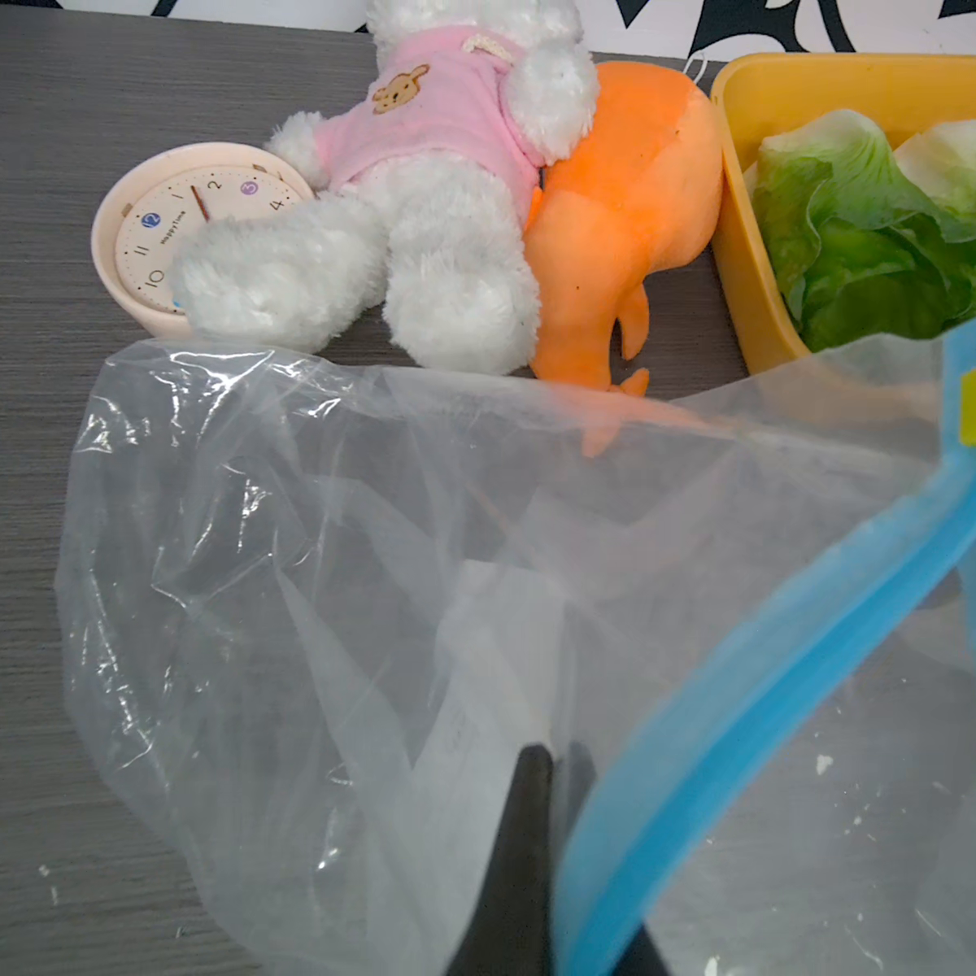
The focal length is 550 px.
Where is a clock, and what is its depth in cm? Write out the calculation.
Pixel: (211, 180)
Opposite edges: (116, 300), (252, 146)
Apparent span = √((252 - 116)² + (300 - 146)²) = 205 px
Real span ≈ 11.9 cm
Depth = focal length × real span / apparent span = 550 × 11.9 / 205 = 31.9 cm
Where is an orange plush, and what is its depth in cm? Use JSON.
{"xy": [629, 208], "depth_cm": 30.2}
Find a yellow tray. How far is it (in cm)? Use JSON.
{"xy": [775, 93], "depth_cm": 38.4}
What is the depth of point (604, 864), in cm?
6.5
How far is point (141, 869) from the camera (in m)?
0.24
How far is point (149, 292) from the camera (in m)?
0.30
